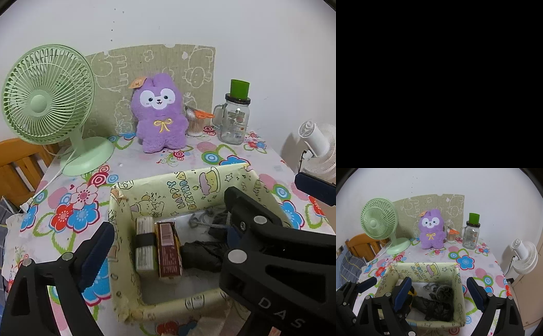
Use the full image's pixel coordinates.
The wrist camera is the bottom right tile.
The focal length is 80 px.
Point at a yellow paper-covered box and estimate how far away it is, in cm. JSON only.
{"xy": [426, 270], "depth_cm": 21.3}
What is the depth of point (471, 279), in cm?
10.3
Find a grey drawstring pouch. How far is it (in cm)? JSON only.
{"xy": [444, 291], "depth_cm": 17.5}
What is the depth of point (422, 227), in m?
0.390
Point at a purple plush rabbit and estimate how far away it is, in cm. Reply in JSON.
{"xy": [430, 230], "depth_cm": 37.6}
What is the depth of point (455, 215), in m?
0.427
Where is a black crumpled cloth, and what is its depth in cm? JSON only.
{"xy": [434, 309], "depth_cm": 16.2}
